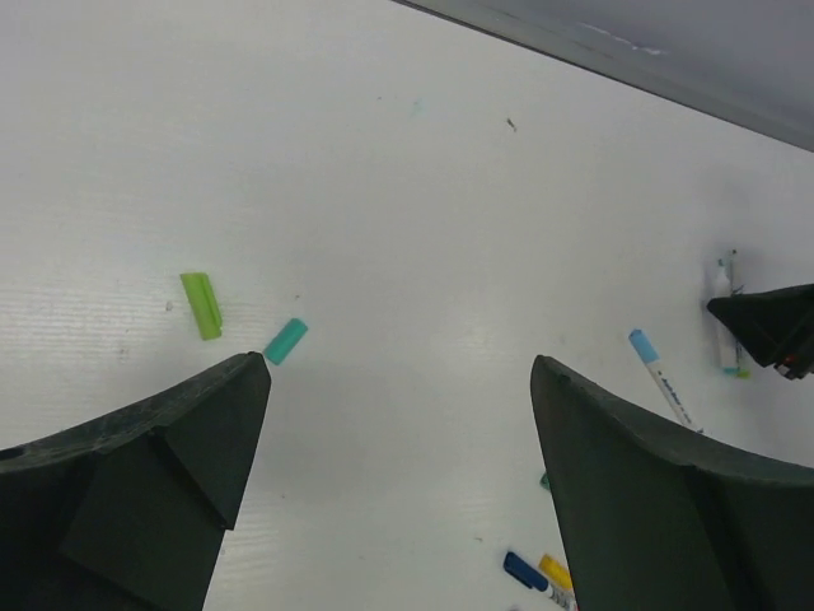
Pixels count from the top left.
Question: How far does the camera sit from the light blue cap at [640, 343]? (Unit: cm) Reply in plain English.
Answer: I'd say 44.0 cm.

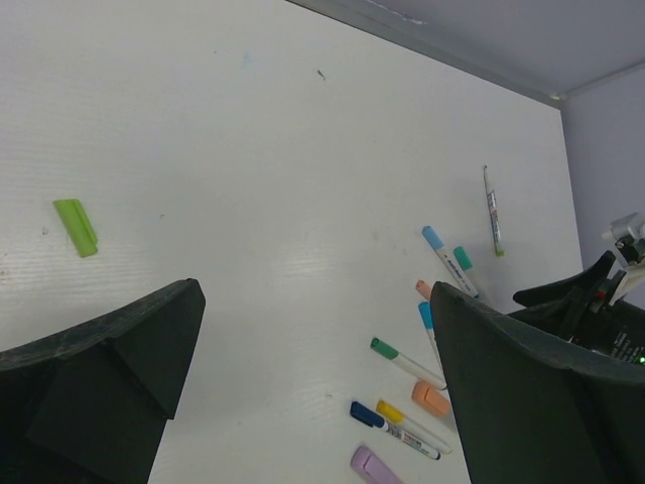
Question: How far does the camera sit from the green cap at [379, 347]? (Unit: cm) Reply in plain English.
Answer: I'd say 40.6 cm.

